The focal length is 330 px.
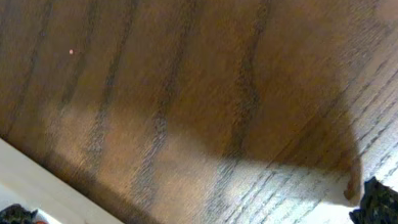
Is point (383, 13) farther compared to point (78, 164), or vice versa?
point (78, 164)

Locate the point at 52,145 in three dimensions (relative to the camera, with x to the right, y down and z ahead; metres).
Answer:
(-0.050, 0.011, 0.110)

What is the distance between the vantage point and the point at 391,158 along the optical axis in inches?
3.88

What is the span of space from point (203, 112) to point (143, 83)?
20 mm

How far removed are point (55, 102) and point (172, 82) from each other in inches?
1.56

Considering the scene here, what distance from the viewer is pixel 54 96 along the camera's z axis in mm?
105

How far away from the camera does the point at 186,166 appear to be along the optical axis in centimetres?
10.7

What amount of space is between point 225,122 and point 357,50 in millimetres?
41

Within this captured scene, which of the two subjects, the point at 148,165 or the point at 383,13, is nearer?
the point at 383,13

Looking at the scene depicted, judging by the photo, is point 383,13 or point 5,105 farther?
point 5,105

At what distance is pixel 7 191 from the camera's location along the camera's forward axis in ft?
0.319

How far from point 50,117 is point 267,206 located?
0.076m

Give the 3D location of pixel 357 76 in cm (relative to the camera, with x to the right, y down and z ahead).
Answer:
(4.3, -1.0, 9.3)

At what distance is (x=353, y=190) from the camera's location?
103 millimetres

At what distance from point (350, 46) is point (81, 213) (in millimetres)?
95

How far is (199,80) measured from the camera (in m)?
0.098

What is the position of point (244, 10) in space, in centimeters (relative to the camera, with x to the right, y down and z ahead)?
(1.2, -2.8, 9.1)

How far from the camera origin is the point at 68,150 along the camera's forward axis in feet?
0.361

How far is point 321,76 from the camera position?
0.307 feet

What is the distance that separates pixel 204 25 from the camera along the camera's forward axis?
9.3 cm
